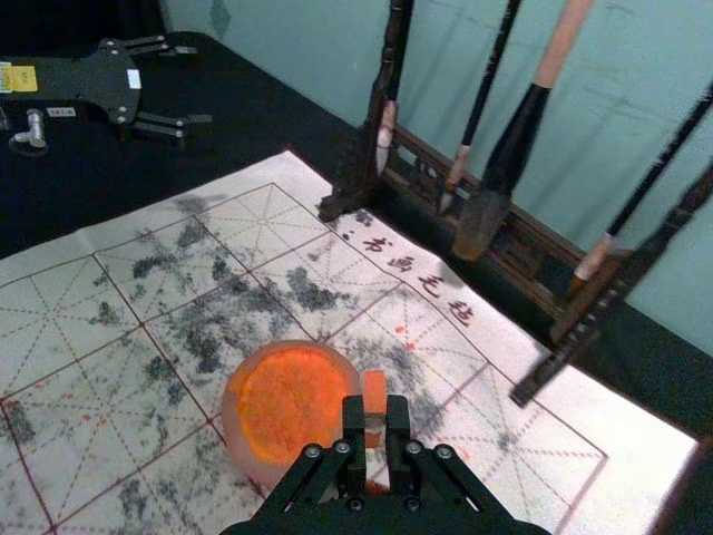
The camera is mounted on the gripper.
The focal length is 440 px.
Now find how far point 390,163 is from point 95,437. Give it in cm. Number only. 33
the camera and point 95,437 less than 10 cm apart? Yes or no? no
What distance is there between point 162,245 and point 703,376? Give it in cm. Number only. 49
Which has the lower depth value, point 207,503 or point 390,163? point 207,503
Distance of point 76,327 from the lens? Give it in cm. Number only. 34
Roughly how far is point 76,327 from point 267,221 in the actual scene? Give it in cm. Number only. 19
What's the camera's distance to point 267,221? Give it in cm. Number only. 44
